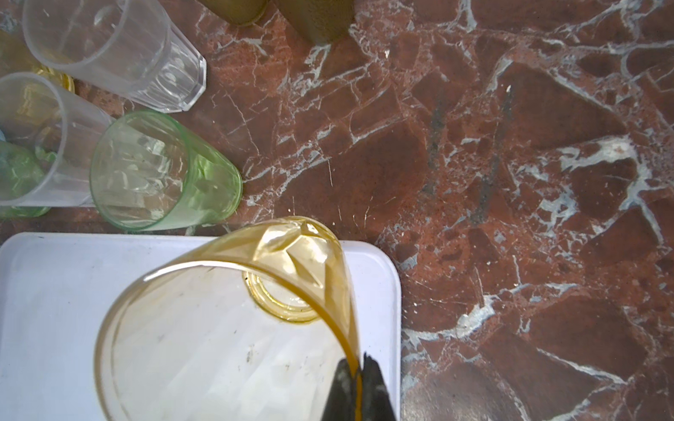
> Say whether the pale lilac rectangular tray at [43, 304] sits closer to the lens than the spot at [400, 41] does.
No
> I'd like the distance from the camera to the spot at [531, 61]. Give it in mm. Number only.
219
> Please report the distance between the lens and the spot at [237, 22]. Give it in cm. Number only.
27.1
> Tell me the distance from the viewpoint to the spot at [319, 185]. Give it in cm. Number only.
24.8
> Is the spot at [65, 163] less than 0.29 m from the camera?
Yes
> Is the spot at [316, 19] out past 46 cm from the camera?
No
